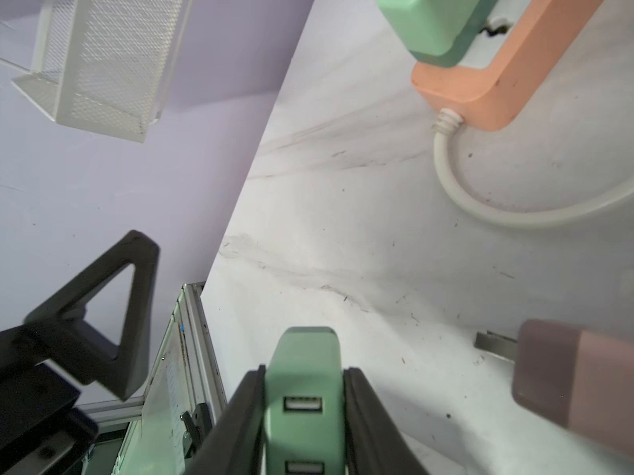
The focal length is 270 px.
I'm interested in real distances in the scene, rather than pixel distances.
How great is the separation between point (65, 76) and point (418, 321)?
277 mm

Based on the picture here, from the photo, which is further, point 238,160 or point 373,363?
point 238,160

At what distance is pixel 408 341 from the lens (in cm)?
15.9

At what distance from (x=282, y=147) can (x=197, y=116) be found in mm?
160

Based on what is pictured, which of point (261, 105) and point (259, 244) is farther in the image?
point (261, 105)

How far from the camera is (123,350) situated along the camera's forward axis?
0.431 feet

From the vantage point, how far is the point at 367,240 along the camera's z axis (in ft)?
0.640

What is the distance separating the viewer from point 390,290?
17.4 centimetres

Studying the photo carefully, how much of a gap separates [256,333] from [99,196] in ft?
0.961

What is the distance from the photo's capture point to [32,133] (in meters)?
0.291

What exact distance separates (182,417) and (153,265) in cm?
29.1

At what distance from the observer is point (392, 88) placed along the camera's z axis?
0.201 m

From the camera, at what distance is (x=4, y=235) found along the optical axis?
32.0cm

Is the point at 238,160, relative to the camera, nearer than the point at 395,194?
No

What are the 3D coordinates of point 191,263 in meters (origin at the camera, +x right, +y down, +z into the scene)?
(-0.233, 0.044, 0.480)

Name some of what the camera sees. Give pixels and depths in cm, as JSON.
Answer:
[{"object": "mint-green USB plug", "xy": [306, 349], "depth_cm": 9.7}]

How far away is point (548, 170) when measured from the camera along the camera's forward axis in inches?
4.95

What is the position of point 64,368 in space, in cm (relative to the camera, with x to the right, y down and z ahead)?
(-13.1, 6.3, 13.1)
